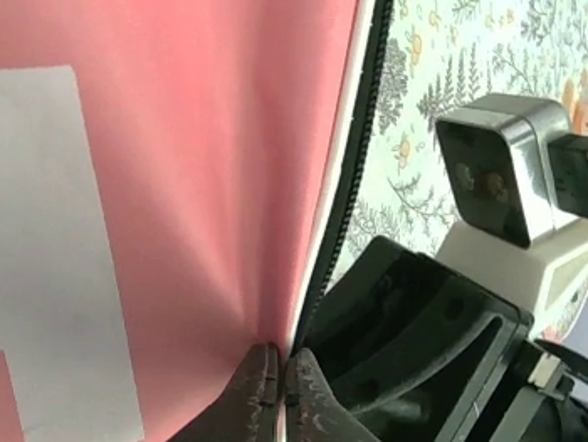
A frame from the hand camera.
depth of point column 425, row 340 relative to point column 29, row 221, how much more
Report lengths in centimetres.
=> 3.4 cm
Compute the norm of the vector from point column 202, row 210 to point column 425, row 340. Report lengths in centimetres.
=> 7.6 cm
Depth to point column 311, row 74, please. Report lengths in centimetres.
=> 13.4 cm
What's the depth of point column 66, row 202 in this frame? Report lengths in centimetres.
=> 14.7 cm
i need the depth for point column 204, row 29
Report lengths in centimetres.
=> 14.0 cm
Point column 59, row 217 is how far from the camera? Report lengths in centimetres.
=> 14.8 cm
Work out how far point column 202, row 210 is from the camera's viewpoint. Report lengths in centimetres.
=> 14.4 cm
